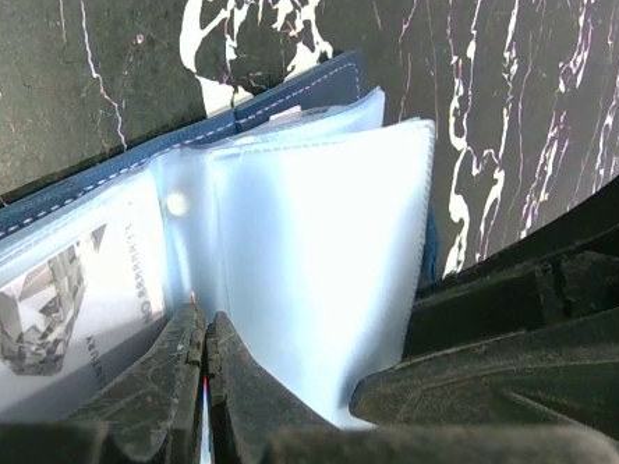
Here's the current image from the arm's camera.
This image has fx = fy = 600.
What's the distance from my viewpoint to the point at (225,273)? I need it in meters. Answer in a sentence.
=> From the lens, the point at (225,273) is about 0.141 meters away.
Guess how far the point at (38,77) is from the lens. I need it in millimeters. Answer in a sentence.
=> From the viewpoint of this photo, the point at (38,77) is 102 millimeters away.
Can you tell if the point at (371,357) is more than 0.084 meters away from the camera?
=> Yep.
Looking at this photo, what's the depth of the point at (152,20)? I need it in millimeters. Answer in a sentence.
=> The point at (152,20) sits 120 millimeters from the camera.
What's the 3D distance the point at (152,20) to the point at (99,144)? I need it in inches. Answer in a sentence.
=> The straight-line distance between the point at (152,20) and the point at (99,144) is 1.1 inches.
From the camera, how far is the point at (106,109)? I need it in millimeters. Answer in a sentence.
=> In camera coordinates, the point at (106,109) has a depth of 116 millimeters.
